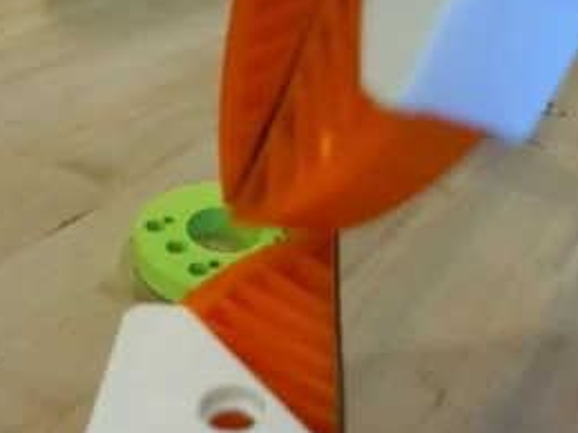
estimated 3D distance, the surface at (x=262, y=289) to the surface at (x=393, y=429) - 22 centimeters
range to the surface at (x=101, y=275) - 40 centimeters
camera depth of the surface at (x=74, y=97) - 54 centimeters
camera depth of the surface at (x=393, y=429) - 35 centimeters
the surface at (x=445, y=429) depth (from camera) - 36 centimeters
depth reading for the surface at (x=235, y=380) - 12 centimeters
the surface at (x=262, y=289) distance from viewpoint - 15 centimeters
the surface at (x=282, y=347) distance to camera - 14 centimeters
